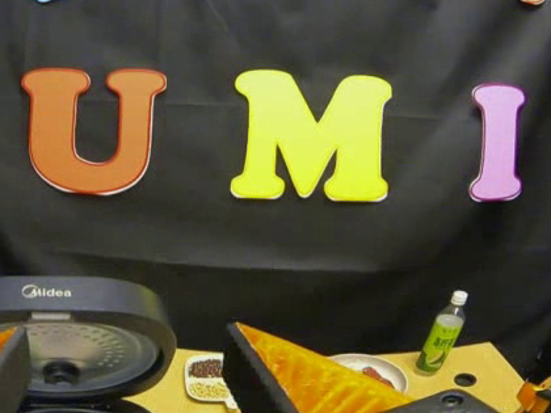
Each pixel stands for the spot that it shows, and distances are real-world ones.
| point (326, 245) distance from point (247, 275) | 6.9 inches |
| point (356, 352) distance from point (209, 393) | 16.1 inches |
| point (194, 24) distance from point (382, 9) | 15.8 inches |
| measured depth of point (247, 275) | 34.0 inches |
